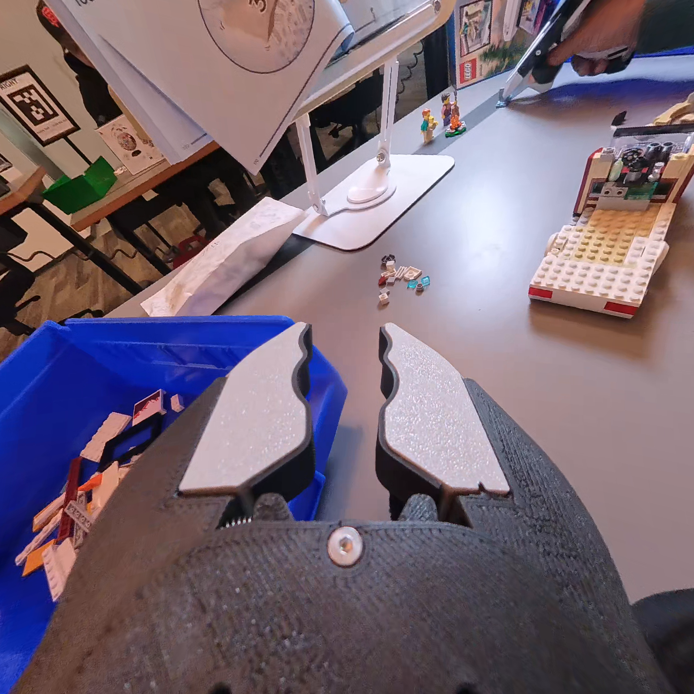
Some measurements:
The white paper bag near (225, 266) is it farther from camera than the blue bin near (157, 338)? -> Yes.
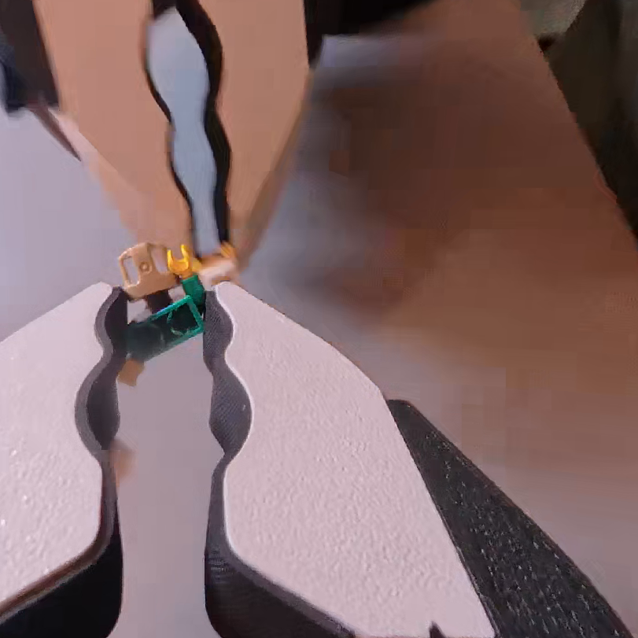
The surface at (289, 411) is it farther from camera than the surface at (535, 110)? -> No.
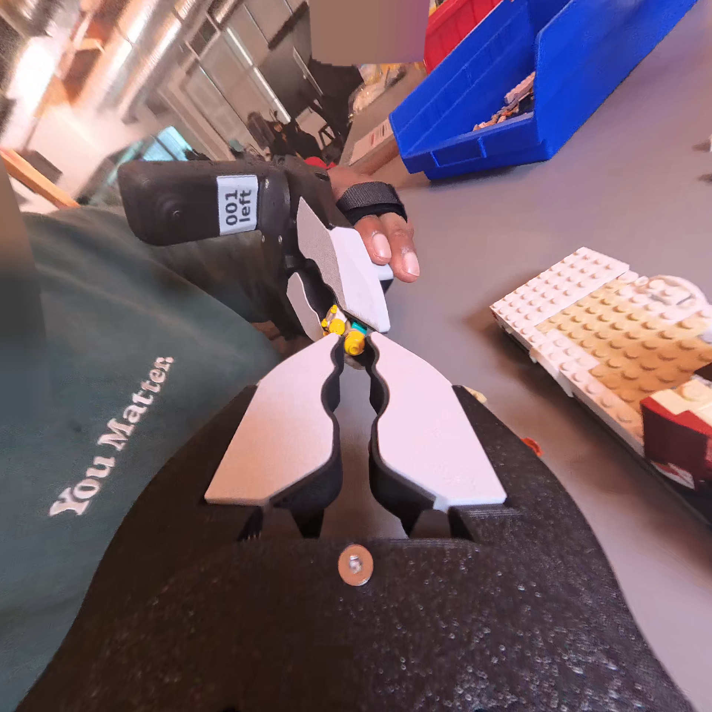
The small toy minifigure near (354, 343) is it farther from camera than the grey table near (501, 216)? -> No.
